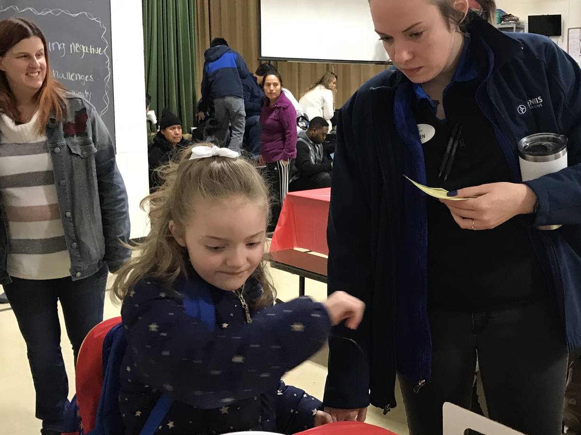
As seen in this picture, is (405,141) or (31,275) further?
(31,275)

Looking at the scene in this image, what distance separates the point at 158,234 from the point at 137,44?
172 inches

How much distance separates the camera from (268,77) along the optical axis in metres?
6.30

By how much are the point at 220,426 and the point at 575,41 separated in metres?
10.2

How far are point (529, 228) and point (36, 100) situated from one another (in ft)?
5.84

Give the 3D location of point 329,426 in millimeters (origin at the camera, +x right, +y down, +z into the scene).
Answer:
(71, 378, 1272)

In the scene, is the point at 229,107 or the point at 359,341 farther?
the point at 229,107

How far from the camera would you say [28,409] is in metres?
3.07

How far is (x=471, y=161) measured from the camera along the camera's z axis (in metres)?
1.30

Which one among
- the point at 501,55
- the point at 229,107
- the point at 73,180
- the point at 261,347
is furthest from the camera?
the point at 229,107

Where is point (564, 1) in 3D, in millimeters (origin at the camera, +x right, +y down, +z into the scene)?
(4032, -3192, 10129)

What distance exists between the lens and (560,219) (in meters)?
1.21

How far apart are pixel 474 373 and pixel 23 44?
173 cm

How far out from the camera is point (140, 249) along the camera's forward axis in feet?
4.56

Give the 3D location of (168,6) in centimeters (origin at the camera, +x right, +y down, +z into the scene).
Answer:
(-129, -224, 764)

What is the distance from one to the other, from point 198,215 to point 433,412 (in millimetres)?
619

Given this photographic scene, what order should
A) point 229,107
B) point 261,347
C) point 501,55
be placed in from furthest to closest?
1. point 229,107
2. point 501,55
3. point 261,347

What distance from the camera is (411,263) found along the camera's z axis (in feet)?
4.33

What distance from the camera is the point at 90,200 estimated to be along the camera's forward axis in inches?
98.0

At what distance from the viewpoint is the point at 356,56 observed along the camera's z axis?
9393 millimetres

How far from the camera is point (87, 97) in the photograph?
16.8ft

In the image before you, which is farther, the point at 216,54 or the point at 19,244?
the point at 216,54

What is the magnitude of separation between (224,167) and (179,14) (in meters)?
6.84
